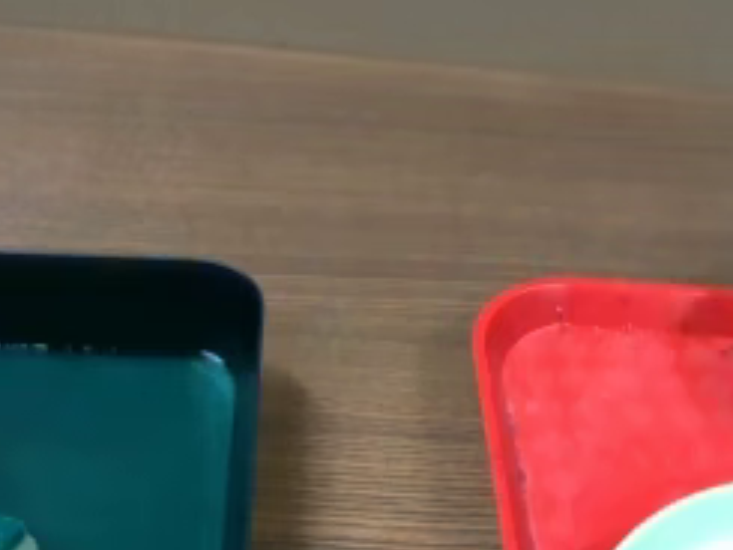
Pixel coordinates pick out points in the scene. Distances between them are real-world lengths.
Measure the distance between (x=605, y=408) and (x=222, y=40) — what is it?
0.357m

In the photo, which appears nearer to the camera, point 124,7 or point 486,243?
point 486,243

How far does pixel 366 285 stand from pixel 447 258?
4.3 cm

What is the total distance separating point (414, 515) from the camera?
316mm

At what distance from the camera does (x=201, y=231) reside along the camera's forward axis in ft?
1.419

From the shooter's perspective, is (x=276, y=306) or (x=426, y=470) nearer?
(x=426, y=470)

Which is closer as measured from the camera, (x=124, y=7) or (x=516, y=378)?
(x=516, y=378)

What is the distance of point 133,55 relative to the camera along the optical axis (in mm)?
577

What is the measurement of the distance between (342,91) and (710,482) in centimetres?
31.4

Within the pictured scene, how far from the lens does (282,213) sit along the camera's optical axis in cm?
45.0

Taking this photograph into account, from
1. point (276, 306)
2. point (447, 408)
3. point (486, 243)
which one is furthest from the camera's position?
point (486, 243)

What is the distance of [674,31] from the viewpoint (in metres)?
0.589

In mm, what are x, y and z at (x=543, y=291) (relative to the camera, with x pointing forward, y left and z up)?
(402, -73, -6)

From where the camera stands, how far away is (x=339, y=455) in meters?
0.333

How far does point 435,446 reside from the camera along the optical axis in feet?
1.118

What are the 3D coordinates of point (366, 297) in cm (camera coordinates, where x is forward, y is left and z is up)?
(40.5, 0.0, -0.8)

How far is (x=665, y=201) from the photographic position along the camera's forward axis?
490 millimetres

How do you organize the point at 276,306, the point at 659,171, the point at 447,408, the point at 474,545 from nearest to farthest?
the point at 474,545 → the point at 447,408 → the point at 276,306 → the point at 659,171

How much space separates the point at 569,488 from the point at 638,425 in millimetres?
45

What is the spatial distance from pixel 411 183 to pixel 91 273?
0.625 ft

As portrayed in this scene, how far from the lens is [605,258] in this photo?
44.4cm

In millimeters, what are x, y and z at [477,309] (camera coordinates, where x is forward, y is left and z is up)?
(404, -46, -13)

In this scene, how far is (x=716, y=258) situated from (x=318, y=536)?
247mm
